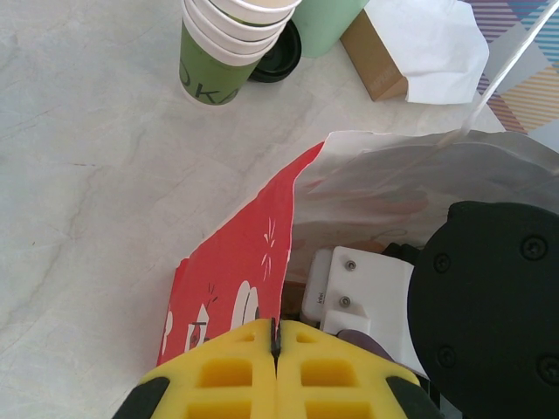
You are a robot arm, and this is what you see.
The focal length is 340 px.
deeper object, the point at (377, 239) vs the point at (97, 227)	the point at (97, 227)
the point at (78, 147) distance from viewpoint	315mm
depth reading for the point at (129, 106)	345mm
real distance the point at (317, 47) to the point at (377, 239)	327mm
